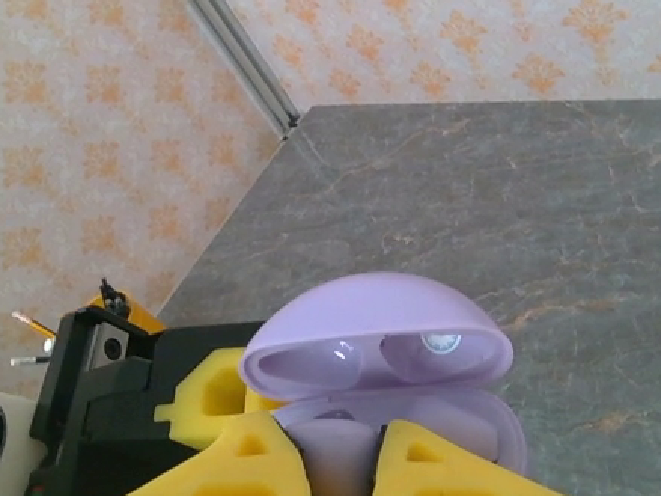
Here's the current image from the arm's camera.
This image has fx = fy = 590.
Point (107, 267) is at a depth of 78.4 centimetres.
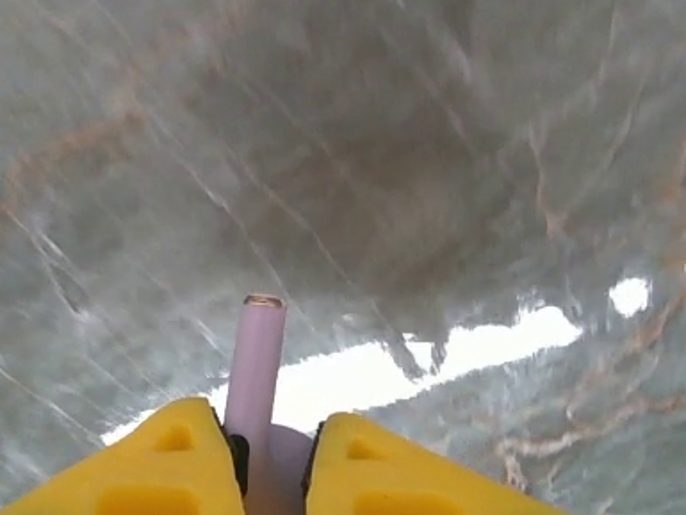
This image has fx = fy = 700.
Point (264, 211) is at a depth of 11.6 centimetres.
